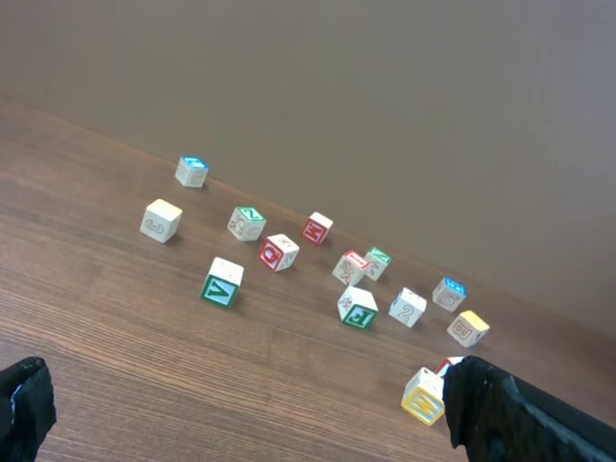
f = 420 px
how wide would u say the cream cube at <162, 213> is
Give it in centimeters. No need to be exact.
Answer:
Something like 4cm.
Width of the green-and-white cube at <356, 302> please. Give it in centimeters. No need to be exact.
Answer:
Around 4cm across.
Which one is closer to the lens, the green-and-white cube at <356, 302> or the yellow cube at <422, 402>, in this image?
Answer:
the yellow cube
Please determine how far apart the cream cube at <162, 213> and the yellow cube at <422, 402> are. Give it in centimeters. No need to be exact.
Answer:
Somewhere around 30cm.
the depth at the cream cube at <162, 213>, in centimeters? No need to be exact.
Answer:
Estimated at 43cm.
